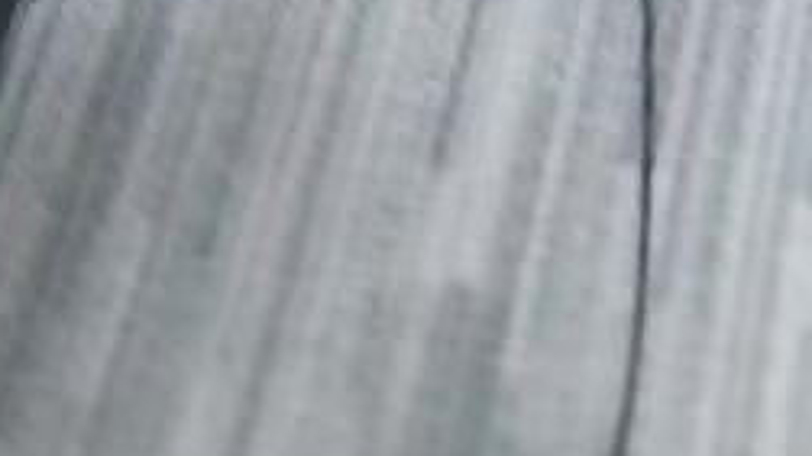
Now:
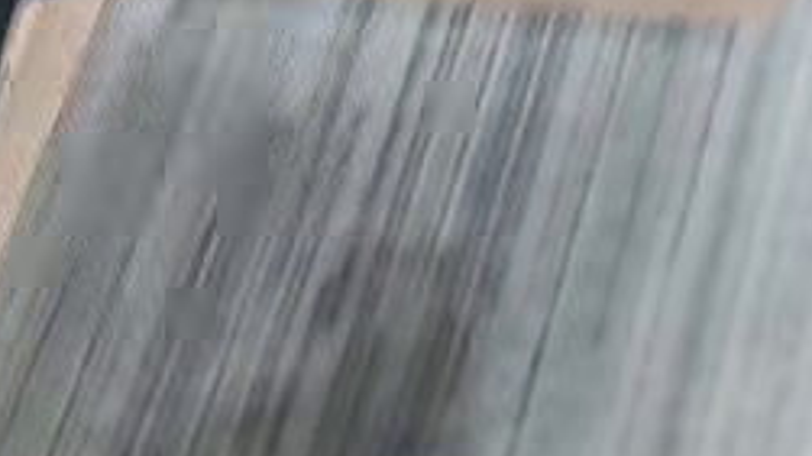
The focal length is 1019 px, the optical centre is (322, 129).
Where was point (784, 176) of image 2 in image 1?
[387, 80]
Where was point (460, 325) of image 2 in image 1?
[78, 239]
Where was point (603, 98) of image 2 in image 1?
[221, 15]
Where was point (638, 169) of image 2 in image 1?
[253, 81]
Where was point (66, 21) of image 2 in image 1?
out of view
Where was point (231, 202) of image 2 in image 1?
out of view
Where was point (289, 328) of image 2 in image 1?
out of view
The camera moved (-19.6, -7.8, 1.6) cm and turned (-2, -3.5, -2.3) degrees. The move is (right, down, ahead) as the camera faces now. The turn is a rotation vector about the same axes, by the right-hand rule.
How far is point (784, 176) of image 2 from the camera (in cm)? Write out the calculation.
In image 1: (387, 80)
Lens distortion: small
With the camera's turn undone = (387, 80) rotated by (2, 3.5, 2.3) degrees = (453, 48)
Parallax in x = 453 − 784 = -331 px
Pixels from centre = 453 − 322 = 131 px
Depth = (focal length × move right − pixels from centre × move ahead) ÷ parallax = (1019 × (-19.6) − 131 × 1.6) ÷ (-331) = (-19972.4 − 209.6) ÷ (-331) = -20182 ÷ (-331) = 61.0 cm
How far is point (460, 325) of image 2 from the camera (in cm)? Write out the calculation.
In image 1: (78, 239)
Lens distortion: small
With the camera's turn undone = (78, 239) rotated by (2, 3.5, 2.3) degrees = (140, 193)
Parallax in x = 140 − 460 = -320 px
Pixels from centre = 140 − 322 = -182 px
Depth = (focal length × move right − pixels from centre × move ahead) ÷ parallax = (1019 × (-19.6) − (-182) × 1.6) ÷ (-320) = (-19972.4 − (-291.2)) ÷ (-320) = -19681.2 ÷ (-320) = 61.5 cm
